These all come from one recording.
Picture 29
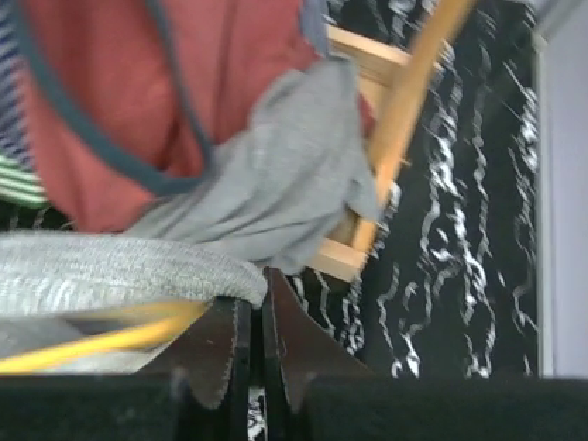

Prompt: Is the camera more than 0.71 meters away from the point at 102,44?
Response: no

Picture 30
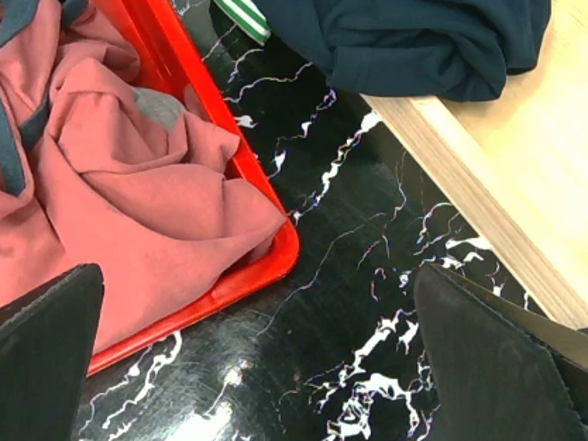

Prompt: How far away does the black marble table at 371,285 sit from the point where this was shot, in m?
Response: 0.396 meters

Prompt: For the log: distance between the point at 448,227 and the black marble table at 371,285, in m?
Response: 0.073 meters

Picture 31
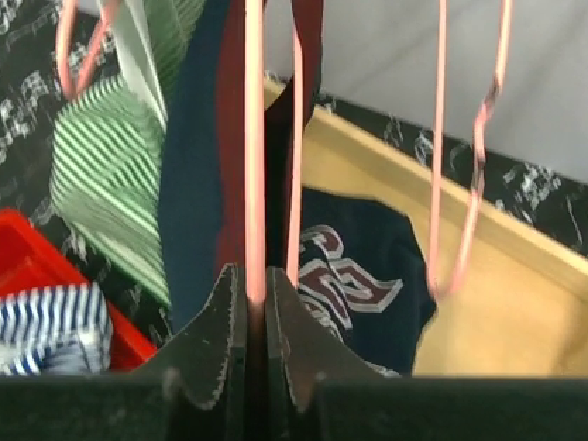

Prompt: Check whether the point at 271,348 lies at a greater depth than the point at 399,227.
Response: no

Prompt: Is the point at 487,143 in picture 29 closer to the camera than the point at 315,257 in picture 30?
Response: no

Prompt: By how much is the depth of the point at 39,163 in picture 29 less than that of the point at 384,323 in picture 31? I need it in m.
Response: 0.203 meters

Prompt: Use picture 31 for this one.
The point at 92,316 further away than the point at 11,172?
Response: no

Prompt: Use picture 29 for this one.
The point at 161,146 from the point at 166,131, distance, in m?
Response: 0.011 meters

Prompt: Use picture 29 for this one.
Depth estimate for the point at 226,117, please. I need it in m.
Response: 0.441 meters

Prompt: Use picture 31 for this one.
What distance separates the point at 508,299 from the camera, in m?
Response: 0.613 meters

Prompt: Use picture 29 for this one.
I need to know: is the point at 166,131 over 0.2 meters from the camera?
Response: yes

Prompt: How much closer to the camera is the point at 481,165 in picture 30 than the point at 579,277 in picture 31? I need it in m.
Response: 0.228 meters

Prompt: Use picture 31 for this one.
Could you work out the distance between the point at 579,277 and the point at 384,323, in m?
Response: 0.226 meters

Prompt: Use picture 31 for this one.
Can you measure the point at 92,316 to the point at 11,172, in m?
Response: 0.277 meters

